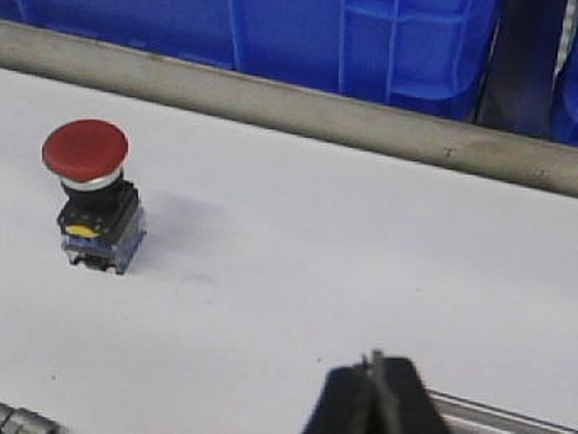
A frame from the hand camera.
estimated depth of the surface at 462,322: 42.4 centimetres
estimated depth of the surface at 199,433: 38.3 centimetres
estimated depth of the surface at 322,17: 45.0 centimetres
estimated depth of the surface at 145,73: 51.9 centimetres
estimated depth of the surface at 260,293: 43.5 centimetres
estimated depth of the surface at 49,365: 40.6 centimetres
